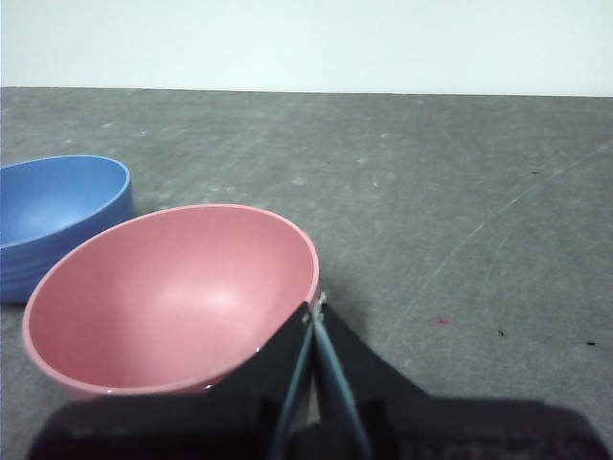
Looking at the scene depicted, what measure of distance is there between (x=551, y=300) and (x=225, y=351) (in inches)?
8.94

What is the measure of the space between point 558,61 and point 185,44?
637 millimetres

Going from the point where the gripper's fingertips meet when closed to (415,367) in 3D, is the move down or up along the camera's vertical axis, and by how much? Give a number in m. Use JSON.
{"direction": "down", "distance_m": 0.059}

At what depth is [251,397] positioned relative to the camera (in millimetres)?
58

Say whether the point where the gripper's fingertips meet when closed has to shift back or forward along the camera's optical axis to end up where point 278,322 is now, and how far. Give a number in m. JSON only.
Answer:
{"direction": "forward", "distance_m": 0.121}

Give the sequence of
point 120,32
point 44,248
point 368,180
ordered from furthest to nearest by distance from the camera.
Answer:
point 120,32 > point 368,180 > point 44,248

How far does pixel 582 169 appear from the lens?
0.47 meters

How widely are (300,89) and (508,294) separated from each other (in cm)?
59.5

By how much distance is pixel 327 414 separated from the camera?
105 mm

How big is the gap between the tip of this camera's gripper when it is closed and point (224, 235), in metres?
0.16

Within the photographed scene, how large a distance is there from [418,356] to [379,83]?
593 mm

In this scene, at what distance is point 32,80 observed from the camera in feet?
3.01

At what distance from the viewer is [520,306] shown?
30.3 cm

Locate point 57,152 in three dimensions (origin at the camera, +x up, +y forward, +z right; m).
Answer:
(0.104, 0.594, -0.351)

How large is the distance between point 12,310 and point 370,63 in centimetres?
63.2

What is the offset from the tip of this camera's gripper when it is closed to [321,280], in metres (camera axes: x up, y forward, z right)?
(-0.015, 0.205, 0.006)

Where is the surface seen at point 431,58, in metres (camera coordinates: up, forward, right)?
(0.281, 0.718, 0.194)

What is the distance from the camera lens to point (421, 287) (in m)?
0.33

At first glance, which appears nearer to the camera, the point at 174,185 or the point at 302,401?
the point at 302,401

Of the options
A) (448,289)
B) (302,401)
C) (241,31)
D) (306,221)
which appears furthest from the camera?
(241,31)

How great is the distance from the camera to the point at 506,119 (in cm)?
61.4

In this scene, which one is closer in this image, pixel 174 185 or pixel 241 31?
pixel 174 185

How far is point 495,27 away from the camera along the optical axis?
0.67 m

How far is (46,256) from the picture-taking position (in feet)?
0.92

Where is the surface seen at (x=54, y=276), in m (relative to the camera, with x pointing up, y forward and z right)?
(-0.026, 0.233, -0.140)

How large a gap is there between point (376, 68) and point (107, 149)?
451 millimetres
